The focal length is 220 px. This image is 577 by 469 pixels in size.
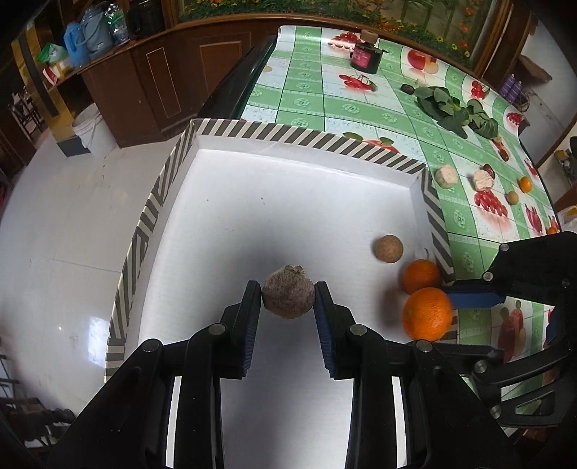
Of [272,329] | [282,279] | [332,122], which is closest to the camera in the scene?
[282,279]

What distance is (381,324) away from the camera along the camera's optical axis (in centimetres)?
14.6

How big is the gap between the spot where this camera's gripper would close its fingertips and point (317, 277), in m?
0.036

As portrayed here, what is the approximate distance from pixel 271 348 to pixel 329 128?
236 millimetres

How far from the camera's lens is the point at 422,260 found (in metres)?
0.151

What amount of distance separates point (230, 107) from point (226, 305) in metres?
0.226

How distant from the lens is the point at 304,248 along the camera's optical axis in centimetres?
16.6

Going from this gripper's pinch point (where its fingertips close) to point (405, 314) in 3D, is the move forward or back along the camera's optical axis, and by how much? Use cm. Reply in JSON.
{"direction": "back", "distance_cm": 1.9}

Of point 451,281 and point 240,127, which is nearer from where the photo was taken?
point 451,281

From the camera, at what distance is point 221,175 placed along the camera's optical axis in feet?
0.602

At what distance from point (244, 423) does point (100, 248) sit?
1252 millimetres

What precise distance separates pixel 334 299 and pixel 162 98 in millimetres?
1434

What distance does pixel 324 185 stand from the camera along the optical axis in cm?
19.2

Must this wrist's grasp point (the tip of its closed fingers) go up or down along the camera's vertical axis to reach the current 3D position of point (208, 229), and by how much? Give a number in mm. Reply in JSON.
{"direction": "up", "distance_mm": 39}

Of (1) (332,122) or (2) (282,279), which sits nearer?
(2) (282,279)

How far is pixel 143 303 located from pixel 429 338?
0.186 m

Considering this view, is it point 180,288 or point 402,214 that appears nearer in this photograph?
point 180,288

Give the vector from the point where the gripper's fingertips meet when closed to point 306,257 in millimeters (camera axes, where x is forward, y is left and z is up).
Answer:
(33, -16, 19)

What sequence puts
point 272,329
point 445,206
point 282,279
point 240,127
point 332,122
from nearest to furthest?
point 282,279, point 272,329, point 240,127, point 445,206, point 332,122

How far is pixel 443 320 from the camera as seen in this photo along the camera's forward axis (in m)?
0.095

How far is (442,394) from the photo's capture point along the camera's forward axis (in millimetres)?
43

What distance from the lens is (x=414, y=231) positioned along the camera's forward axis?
0.603 ft

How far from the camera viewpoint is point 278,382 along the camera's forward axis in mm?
125

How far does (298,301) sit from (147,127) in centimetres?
150.8

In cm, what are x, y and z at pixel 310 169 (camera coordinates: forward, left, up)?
(19.8, -2.3, 6.1)

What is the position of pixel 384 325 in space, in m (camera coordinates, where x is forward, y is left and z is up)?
(0.146, -0.074, -0.067)

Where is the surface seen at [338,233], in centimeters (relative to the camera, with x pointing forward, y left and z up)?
(17.4, -4.2, 0.2)
